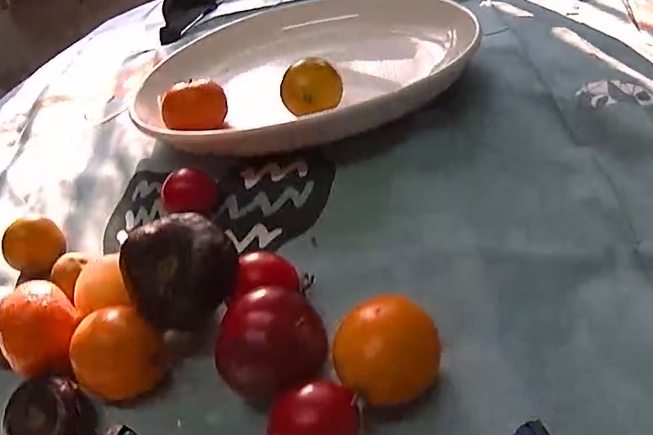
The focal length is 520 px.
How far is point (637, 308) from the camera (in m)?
0.172
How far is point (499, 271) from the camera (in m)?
0.204
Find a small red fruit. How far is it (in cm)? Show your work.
Pixel: (314, 428)
Endpoints: (266, 429), (360, 429)
Apparent span = 360 - 266 = 94 px
Actual span ≈ 2.9 cm
Depth = focal length × actual span / apparent span = 520 × 2.9 / 94 = 16.0 cm
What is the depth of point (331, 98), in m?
0.284
